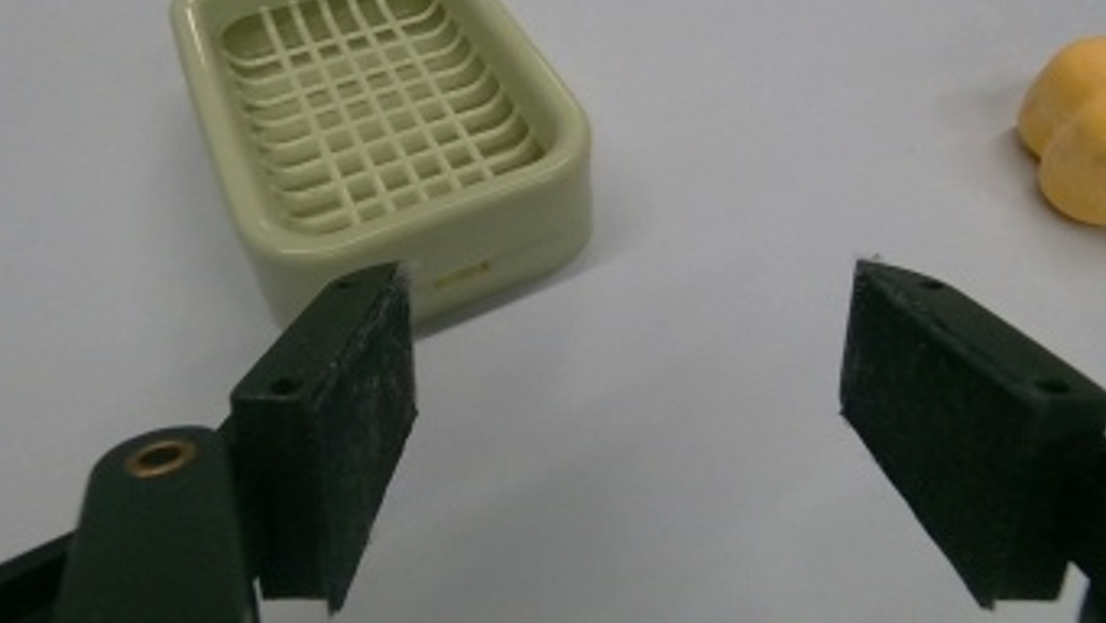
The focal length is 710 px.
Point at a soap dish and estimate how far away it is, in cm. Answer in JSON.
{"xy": [384, 124], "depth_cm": 18.9}
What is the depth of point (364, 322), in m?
0.084
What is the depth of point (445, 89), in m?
0.205
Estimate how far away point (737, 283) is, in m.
0.181
